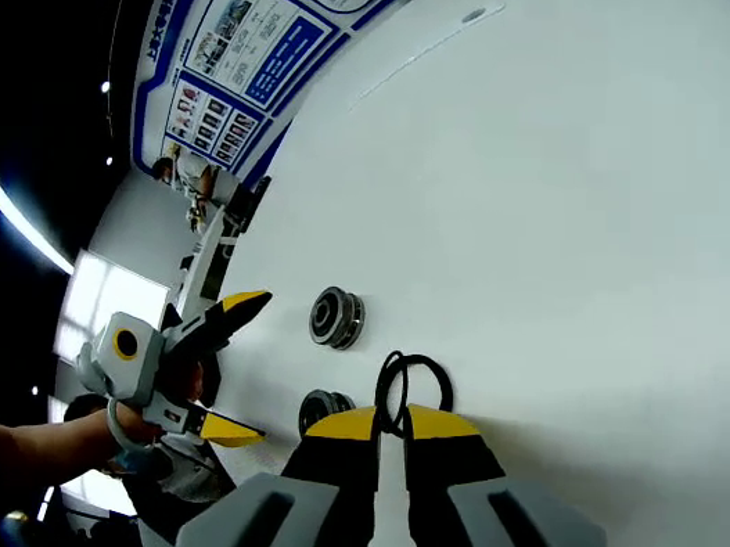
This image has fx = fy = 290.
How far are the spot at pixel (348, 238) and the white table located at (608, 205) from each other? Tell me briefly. Close to 8.0 inches.
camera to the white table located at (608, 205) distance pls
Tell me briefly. Estimated at 3.7 inches.
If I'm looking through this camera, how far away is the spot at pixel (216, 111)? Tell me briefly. Approximately 93.3 inches.
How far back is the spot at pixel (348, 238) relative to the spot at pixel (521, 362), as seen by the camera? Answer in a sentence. The spot at pixel (348, 238) sits 5.9 inches further back.
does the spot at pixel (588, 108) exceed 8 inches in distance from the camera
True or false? False.
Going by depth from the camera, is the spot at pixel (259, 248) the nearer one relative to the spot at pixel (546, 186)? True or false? False.
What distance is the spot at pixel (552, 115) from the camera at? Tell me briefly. Somewhere near 5.2 inches.
